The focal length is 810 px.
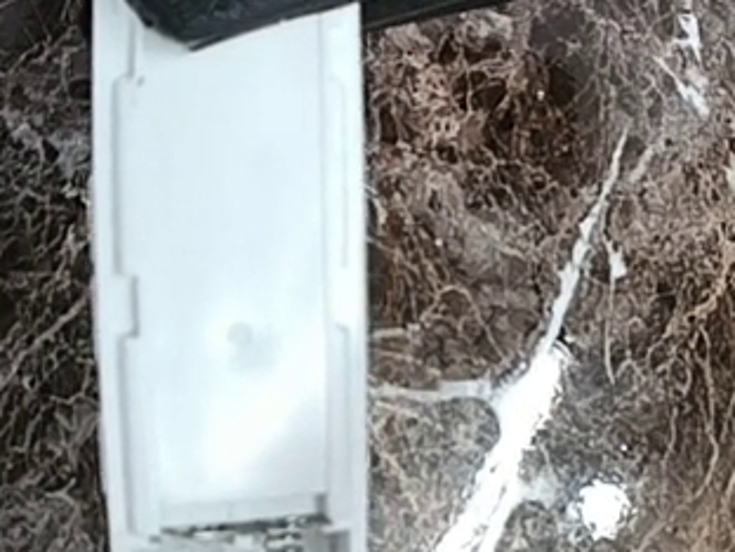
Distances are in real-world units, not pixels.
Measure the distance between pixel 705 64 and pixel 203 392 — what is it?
0.265m

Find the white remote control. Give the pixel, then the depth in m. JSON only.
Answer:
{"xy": [234, 310], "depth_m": 0.081}

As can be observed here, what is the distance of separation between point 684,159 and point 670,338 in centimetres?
6.4

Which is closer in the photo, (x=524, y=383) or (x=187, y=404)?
(x=187, y=404)

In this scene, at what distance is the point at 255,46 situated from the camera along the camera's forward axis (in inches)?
3.18

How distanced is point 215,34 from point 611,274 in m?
0.199

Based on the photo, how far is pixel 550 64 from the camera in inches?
10.32

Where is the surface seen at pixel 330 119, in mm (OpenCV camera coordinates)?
(-4, -16, 84)

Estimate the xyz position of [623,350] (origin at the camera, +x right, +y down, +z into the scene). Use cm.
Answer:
(8.1, 2.3, 24.6)

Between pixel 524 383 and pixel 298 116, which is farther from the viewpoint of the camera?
pixel 524 383

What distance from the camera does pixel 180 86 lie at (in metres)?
0.078

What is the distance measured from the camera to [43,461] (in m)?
0.195

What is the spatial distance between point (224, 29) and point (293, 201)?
1.9cm

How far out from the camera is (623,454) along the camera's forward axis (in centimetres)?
23.9

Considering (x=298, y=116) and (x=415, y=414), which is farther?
(x=415, y=414)

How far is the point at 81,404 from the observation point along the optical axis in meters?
0.201

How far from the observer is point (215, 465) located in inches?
3.21

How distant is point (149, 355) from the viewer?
3.10 inches
